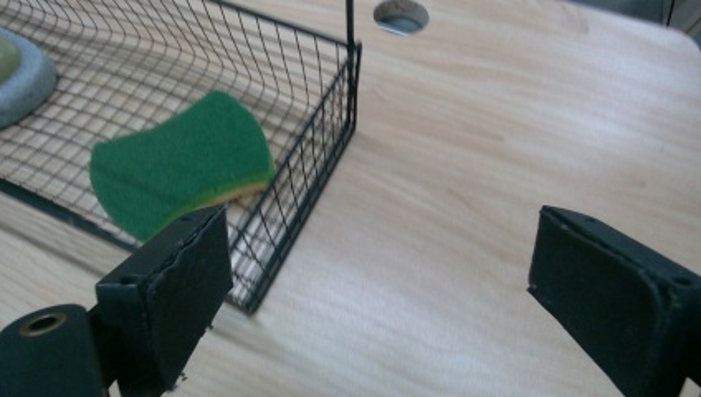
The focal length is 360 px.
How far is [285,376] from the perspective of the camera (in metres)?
0.186

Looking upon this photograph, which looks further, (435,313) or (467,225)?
(467,225)

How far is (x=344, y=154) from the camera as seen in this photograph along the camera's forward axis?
250mm

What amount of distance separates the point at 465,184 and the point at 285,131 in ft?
0.428

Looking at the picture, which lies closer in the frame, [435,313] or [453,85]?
[435,313]

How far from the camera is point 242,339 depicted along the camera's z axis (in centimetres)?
19.4

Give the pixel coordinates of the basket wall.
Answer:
[314, 141]

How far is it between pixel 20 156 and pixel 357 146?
230 mm

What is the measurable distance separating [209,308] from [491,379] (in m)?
0.165

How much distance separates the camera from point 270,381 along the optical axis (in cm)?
18.5

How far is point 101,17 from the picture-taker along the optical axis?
1.007 ft

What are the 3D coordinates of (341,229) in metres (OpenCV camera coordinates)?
(-0.005, 0.019, 0.224)

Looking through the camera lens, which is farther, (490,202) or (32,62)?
(32,62)

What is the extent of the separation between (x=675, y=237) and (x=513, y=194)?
0.334 feet

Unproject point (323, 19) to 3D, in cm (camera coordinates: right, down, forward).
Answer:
(-2.3, -15.7, 31.4)

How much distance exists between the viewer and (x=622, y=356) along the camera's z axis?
0.220 ft

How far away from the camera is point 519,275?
213 mm

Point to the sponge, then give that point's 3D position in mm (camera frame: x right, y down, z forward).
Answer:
(177, 169), at (-113, -19, 236)

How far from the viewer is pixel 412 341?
0.195m
